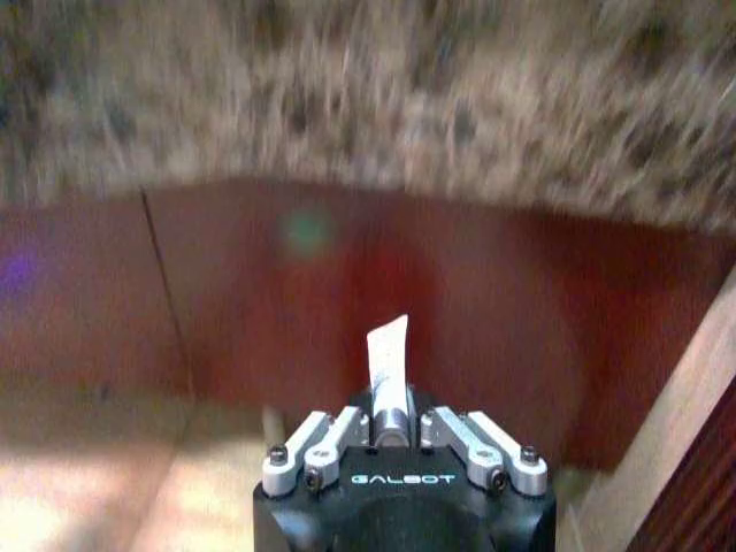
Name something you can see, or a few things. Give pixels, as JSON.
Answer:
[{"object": "small white tube", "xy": [389, 351]}]

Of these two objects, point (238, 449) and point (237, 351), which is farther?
point (238, 449)

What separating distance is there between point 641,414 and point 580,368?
12.0cm

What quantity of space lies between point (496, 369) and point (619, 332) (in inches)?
6.75

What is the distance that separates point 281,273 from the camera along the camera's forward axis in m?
0.549

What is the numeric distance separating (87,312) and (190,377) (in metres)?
0.187

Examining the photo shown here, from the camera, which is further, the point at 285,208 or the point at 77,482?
the point at 77,482

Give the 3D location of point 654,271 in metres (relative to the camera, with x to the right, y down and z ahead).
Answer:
(0.362, -0.012, 0.473)

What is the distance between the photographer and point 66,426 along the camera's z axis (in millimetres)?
862

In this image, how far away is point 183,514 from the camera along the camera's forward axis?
2.478 feet

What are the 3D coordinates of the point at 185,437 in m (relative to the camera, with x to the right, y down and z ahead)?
(-0.426, 0.266, 0.864)

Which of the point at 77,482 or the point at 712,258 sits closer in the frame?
the point at 712,258

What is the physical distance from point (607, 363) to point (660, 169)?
24.5 centimetres

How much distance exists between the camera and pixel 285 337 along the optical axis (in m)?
0.605

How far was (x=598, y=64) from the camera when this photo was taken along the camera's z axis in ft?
1.140

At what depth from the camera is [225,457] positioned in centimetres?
84.0

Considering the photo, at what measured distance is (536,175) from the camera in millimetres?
406

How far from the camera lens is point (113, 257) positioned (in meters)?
0.581
